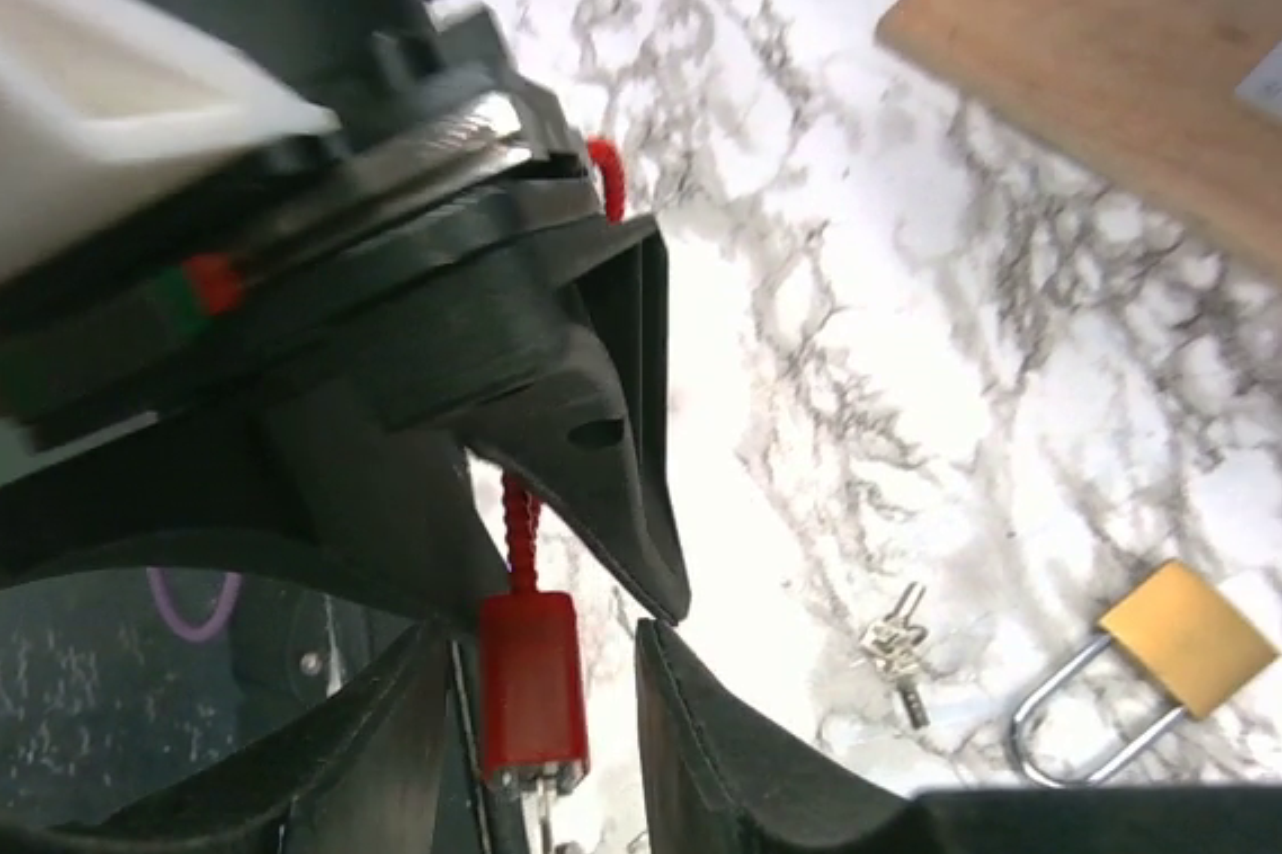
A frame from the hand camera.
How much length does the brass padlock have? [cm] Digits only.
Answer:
11.4
